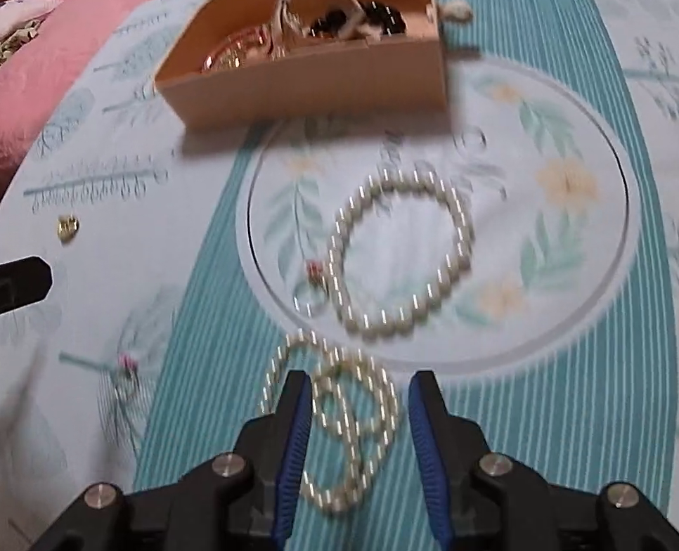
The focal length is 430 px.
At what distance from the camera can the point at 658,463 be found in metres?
0.121

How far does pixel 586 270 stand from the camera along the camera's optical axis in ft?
0.535

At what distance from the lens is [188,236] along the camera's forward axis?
0.751ft

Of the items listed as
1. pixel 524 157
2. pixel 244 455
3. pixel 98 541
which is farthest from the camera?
pixel 524 157

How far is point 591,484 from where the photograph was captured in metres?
0.126

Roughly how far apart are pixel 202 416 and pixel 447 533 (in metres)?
0.141

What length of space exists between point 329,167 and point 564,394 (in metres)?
0.159

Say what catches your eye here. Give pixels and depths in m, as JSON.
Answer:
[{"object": "peach rectangular plastic box", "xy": [316, 86], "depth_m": 0.222}]

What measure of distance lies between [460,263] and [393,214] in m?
0.041

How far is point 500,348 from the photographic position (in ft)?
0.526

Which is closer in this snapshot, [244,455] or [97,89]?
[244,455]

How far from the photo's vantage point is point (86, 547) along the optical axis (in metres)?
0.051

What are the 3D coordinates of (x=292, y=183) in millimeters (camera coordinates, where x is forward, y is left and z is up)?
(225, 26, 49)

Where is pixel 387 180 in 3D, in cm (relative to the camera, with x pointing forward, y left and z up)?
(20.9, -2.4, 4.7)

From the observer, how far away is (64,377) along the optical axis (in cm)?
21.2

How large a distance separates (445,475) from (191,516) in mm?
49

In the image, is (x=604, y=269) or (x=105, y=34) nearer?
(x=604, y=269)

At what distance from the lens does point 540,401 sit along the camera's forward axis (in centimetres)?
14.7
